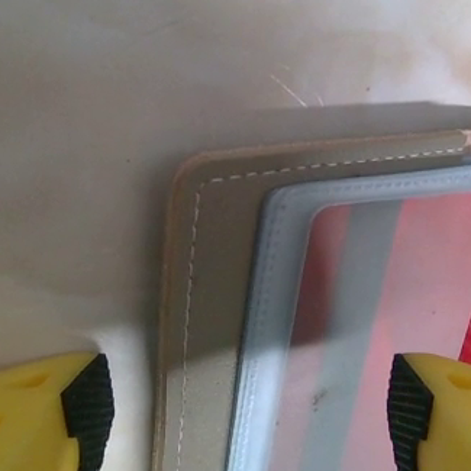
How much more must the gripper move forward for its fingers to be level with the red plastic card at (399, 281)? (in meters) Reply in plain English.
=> Along where the gripper points, the separation between its tips and the red plastic card at (399, 281) is 0.02 meters.
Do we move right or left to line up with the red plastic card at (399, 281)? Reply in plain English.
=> The red plastic card at (399, 281) lies to the gripper's right.
